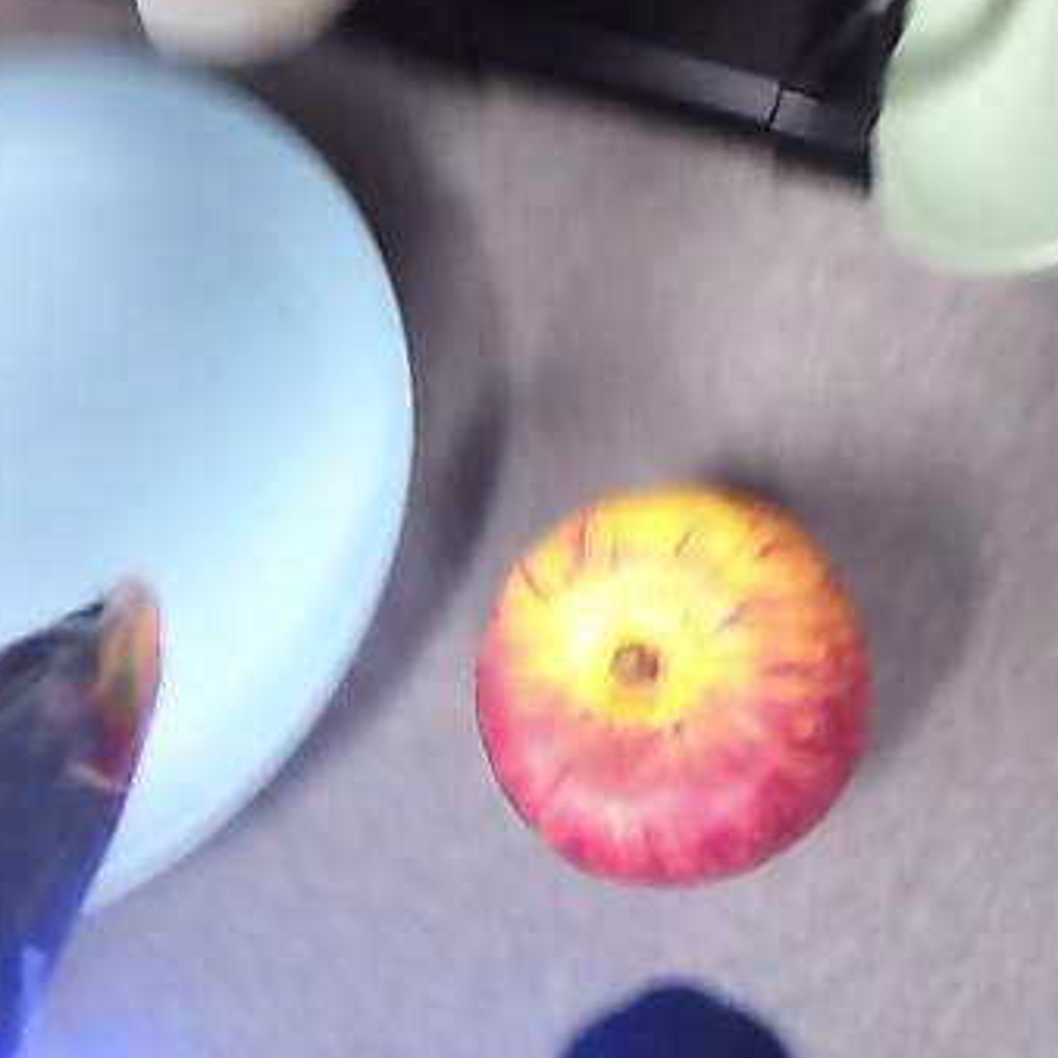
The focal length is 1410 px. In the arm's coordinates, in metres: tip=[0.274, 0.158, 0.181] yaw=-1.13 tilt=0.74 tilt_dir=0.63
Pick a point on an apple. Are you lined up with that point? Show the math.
Apple: pixel (674, 693)
Where the gripper would land if it went straight down: (749, 729)
Offset right in the image ≈ -0.013 m
Offset up in the image ≈ 0.006 m
Image right, in the arm's axes = (cos(yaw), sin(yaw)) = (cos(-1.13), sin(-1.13)) = (0.427, -0.904)
Image up, in the arm's axes = (-sin(yaw), cos(yaw)) = (0.904, 0.427)
Move = offset right × image right + offset up × image up = -0.013 × (0.427, -0.904) + 0.006 × (0.904, 0.427) = (0.000, 0.014) m
New position = tip + move = (0.274, 0.158) + (0.000, 0.014) = (0.274, 0.172) m
Length of the move = √(0.000² + 0.014²) = 0.014 m
Lined up (within 0.02 m)? 0.014 < 0.02, so yes
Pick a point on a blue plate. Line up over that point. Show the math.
Blue plate: pixel (54, 339)
Where the gripper would land if it went straight down: (749, 729)
Offset right in the image ≈ -0.174 m
Offset up in the image ≈ 0.098 m
Image right, in the arm's axes = (cos(yaw), sin(yaw)) = (cos(-1.13), sin(-1.13)) = (0.427, -0.904)
Image up, in the arm's axes = (-sin(yaw), cos(yaw)) = (0.904, 0.427)
Move = offset right × image right + offset up × image up = -0.174 × (0.427, -0.904) + 0.098 × (0.904, 0.427) = (0.014, 0.199) m
New position = tip + move = (0.274, 0.158) + (0.014, 0.199) = (0.288, 0.357) m
Length of the move = √(0.014² + 0.199²) = 0.199 m
Lined up before moving (within 0.02 m)? 0.199 ≥ 0.02, so no
